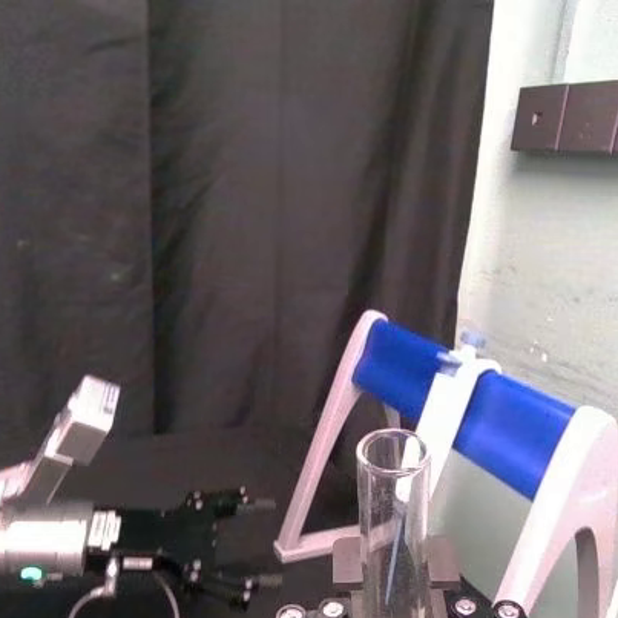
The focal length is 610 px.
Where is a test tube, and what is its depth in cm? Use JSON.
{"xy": [394, 460], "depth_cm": 14.1}
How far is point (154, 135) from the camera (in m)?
0.772
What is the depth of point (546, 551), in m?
0.389
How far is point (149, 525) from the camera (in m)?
0.483
